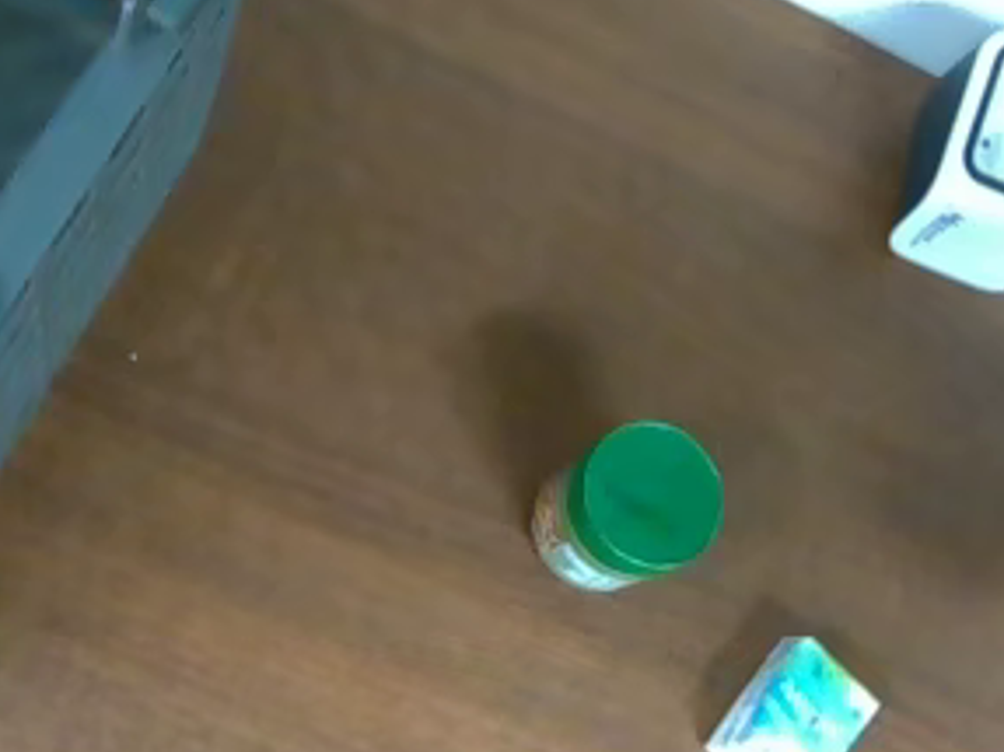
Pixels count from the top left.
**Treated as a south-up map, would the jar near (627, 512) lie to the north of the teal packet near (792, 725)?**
no

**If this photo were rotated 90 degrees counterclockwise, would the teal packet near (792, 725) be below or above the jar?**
above

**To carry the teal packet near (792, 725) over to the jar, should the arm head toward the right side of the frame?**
no

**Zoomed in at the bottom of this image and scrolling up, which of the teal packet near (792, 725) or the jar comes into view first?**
the teal packet

